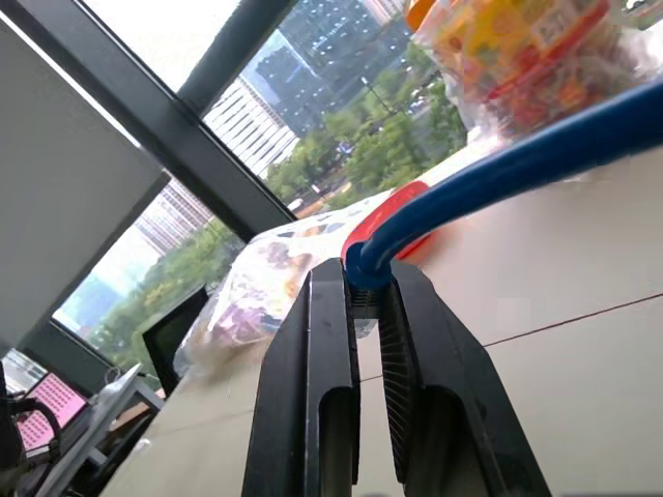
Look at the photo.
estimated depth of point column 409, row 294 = 7.9 cm
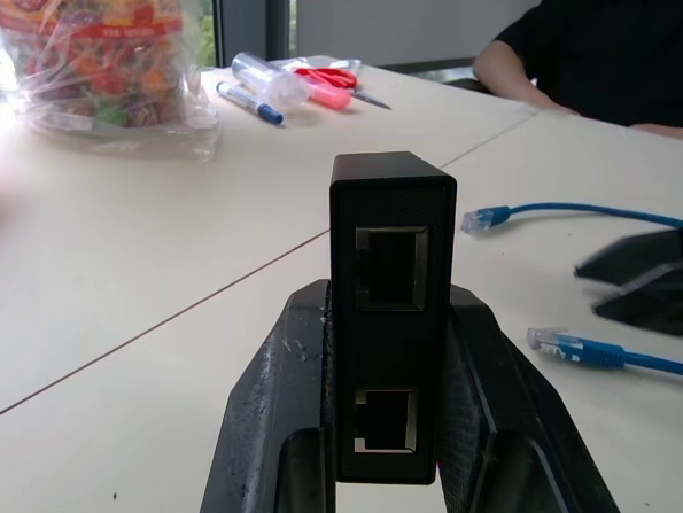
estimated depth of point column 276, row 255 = 26.7 cm
